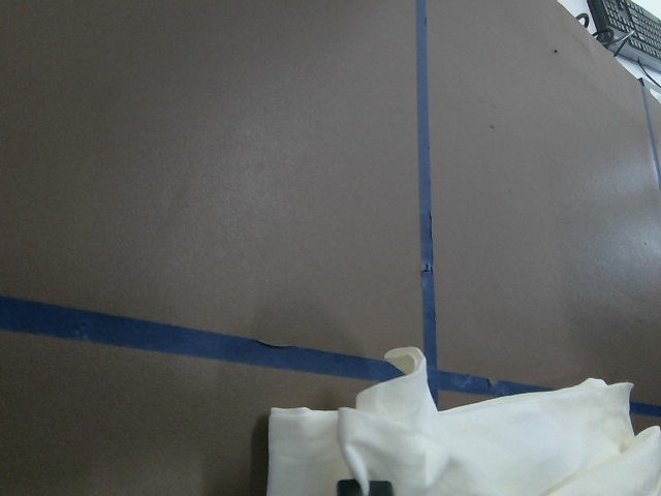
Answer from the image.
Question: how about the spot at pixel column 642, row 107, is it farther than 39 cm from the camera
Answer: yes

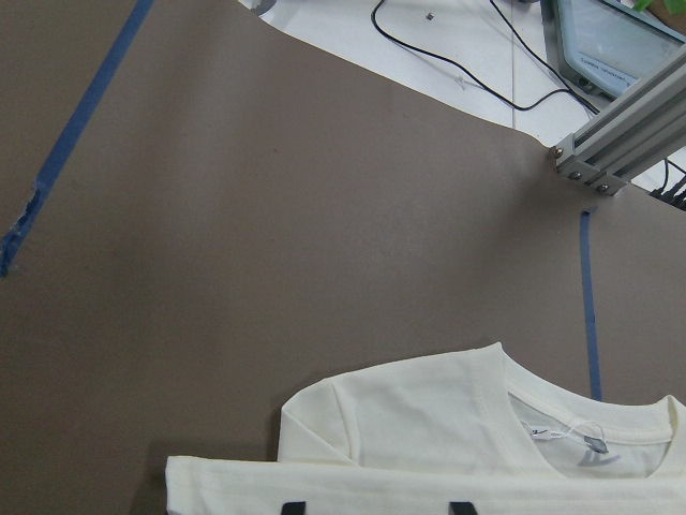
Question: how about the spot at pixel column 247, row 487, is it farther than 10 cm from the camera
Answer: yes

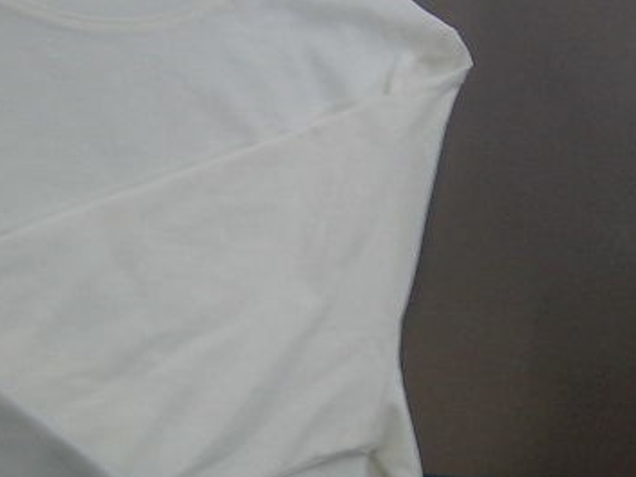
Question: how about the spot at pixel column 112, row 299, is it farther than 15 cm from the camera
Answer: yes

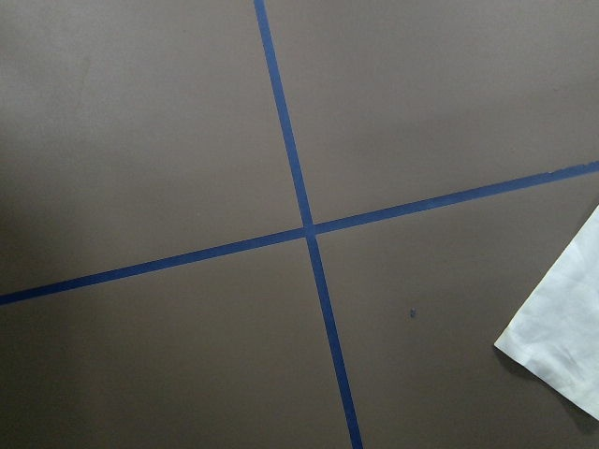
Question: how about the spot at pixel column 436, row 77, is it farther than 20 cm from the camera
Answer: yes

